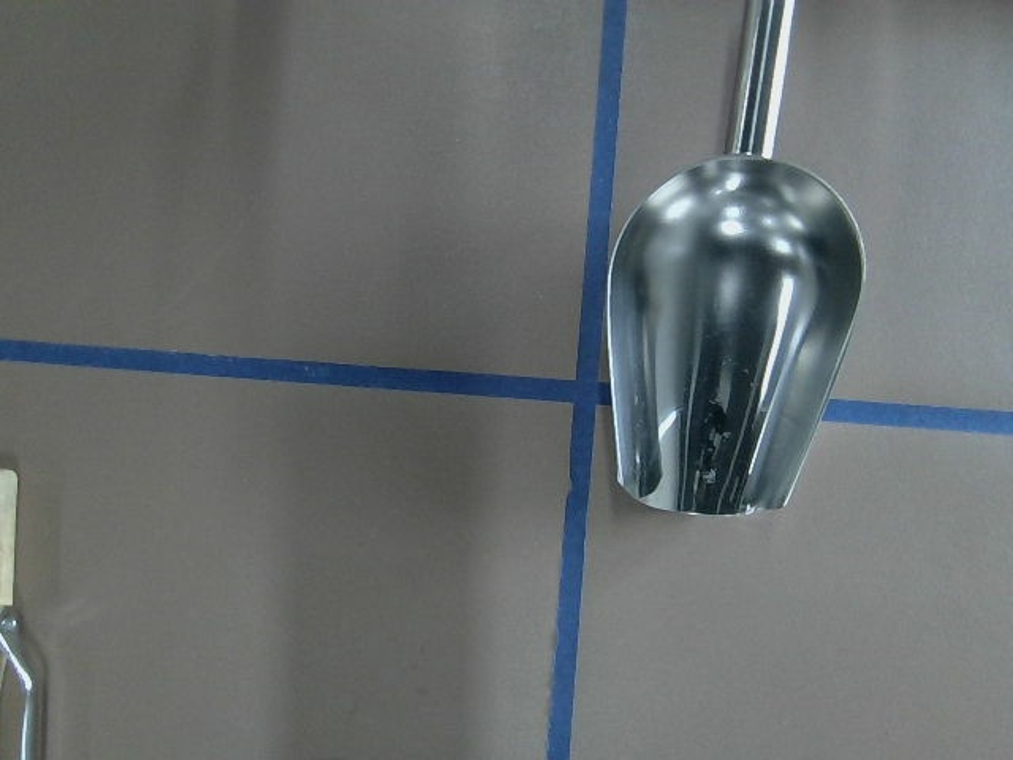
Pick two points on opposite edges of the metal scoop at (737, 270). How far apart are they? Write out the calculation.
Actual span ≈ 16.7 cm
Endpoints: (677, 511), (780, 101)
Span in the image = √((780 − 677)² + (511 − 101)²) = 423 px
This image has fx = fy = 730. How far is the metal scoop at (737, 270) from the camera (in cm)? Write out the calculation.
Depth = focal length × actual span ÷ span in the image = 730 × 16.7 ÷ 423 = 28.8 cm
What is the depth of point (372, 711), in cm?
32.9
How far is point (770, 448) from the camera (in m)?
0.295
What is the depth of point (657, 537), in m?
0.323
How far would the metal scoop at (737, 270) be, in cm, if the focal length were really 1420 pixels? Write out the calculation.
Depth = focal length × actual span ÷ span in the image = 1420 × 16.7 ÷ 423 = 56.1 cm
